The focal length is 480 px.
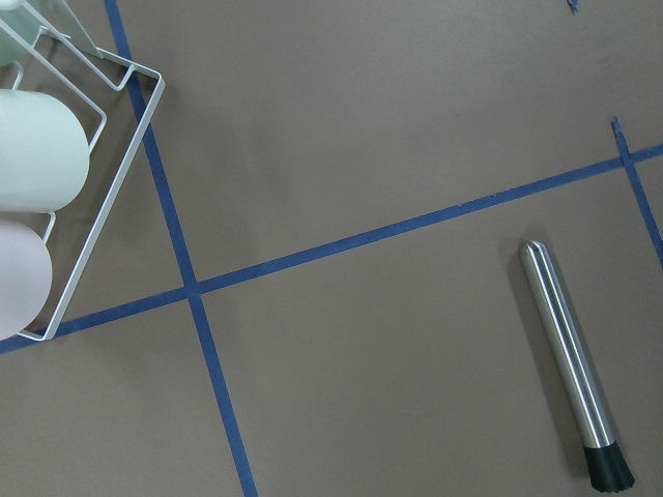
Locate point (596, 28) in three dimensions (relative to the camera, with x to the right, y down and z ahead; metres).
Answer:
(0.250, -0.210, 0.452)

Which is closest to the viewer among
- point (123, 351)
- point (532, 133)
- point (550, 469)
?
point (123, 351)

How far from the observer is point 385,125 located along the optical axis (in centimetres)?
42.1

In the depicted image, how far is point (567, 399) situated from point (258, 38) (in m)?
0.409

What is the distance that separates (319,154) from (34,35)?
0.736ft

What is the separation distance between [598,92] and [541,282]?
0.191 m

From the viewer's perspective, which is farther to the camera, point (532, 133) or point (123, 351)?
point (532, 133)

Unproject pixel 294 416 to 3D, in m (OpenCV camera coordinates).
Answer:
(-0.030, 0.134, 0.388)

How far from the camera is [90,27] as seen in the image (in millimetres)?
402

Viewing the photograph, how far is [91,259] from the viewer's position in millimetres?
383

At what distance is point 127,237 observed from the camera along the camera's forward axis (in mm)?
388

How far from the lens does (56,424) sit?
14.49 inches

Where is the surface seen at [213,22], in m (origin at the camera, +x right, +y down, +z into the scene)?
(-0.101, -0.197, 0.414)

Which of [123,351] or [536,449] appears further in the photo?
[536,449]

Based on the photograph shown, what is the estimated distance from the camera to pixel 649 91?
1.478ft

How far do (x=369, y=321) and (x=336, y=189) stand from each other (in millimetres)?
115

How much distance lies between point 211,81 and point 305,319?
0.216 meters

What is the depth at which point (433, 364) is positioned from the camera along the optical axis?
404 mm

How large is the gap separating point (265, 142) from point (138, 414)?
9.53 inches

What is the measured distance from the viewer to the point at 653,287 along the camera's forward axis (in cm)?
43.1

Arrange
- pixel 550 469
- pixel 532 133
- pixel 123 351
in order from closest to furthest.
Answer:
1. pixel 123 351
2. pixel 550 469
3. pixel 532 133

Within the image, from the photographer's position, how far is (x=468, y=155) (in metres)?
0.426
